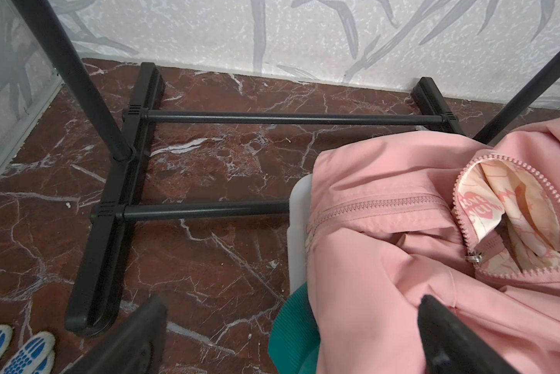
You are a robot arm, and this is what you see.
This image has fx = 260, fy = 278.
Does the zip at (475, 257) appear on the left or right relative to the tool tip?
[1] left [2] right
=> 2
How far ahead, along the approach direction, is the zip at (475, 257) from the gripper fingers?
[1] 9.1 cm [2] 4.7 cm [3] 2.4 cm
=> 1
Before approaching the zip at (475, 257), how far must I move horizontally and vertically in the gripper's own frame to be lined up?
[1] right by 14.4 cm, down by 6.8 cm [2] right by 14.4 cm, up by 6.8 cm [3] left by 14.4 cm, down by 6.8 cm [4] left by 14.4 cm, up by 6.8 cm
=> 1
